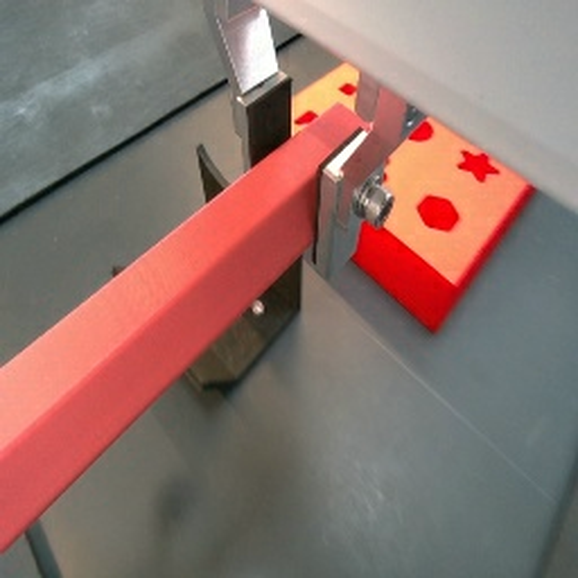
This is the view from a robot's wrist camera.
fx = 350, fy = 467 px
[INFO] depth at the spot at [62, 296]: 325 millimetres
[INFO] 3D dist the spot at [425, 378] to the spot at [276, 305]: 129 millimetres
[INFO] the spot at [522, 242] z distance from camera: 347 millimetres
